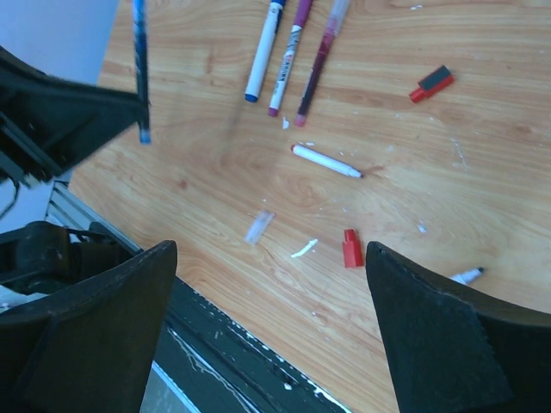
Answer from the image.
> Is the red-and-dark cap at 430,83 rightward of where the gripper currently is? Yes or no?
yes
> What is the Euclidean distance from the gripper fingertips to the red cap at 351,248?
6.4 inches
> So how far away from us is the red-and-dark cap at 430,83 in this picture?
10.6 inches
